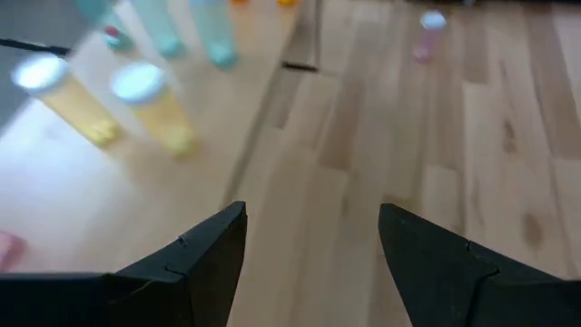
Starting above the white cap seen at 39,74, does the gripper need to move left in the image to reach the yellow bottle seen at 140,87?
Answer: no
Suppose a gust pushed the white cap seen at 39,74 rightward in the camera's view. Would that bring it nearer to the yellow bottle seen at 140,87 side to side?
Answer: yes
